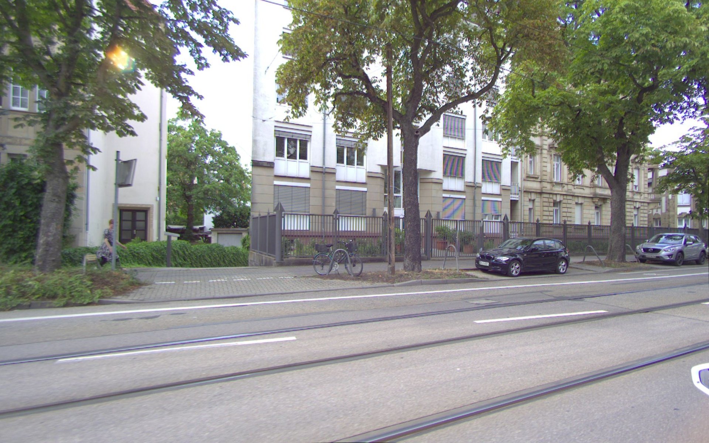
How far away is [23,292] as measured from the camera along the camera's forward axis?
7.61m

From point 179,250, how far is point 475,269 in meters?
14.9

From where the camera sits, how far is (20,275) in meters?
7.86

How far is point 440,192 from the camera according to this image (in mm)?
25775

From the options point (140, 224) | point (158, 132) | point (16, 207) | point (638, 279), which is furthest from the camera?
point (158, 132)

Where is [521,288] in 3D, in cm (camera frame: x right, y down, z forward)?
(416, 156, 917)

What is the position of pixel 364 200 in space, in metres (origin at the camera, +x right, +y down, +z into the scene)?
(0.44, -1.45, 22.95)

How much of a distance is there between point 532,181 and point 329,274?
2487 cm

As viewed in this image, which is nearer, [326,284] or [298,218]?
[326,284]

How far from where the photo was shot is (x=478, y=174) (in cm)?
2735

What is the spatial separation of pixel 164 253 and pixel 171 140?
1908 centimetres

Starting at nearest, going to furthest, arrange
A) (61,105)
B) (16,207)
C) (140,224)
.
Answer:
(61,105)
(16,207)
(140,224)

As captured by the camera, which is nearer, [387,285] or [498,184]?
[387,285]

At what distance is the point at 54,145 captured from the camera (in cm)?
853

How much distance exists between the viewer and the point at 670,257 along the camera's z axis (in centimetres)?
1890

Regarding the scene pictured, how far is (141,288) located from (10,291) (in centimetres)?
237

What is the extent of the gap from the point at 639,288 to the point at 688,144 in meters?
19.9

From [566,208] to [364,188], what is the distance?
20.2m

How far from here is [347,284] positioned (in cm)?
1035

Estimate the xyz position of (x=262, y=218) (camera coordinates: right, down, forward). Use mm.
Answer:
(-4355, -254, 16754)

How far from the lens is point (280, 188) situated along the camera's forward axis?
2054 cm

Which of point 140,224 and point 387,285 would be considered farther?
point 140,224

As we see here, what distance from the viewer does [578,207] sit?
3346 centimetres
